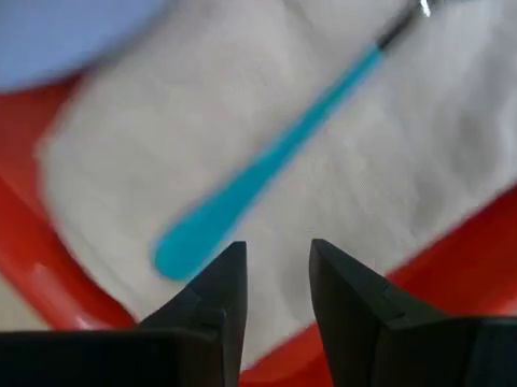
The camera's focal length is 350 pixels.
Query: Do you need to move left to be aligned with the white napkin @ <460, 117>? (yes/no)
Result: No
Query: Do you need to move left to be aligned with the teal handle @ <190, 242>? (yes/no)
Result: Yes
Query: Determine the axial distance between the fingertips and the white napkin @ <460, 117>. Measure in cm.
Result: 1.9 centimeters
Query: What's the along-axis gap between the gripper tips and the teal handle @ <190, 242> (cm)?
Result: 2.7 centimeters
